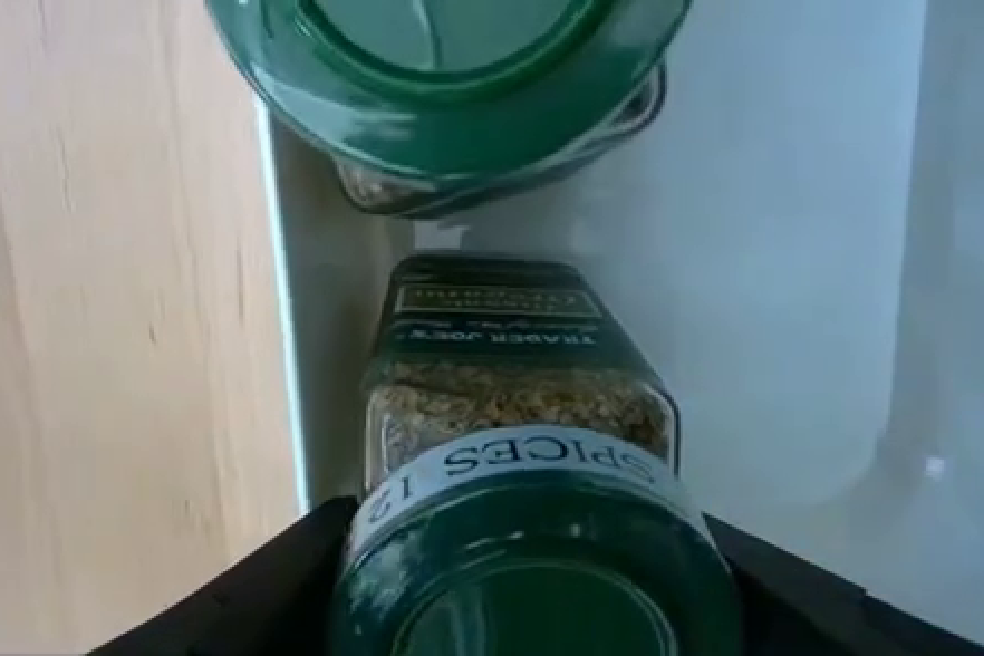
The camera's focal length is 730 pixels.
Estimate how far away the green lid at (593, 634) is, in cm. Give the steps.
Physical size ≈ 4.1 cm
Endpoints: (331, 634), (739, 634)
Size in the image = 739 - 331 = 408 px
Distance = focal length * physical size / size in the image = 730 * 4.1 / 408 = 7.3 cm
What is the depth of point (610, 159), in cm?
16.1
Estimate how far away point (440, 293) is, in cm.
12.9
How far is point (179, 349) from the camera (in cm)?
18.0
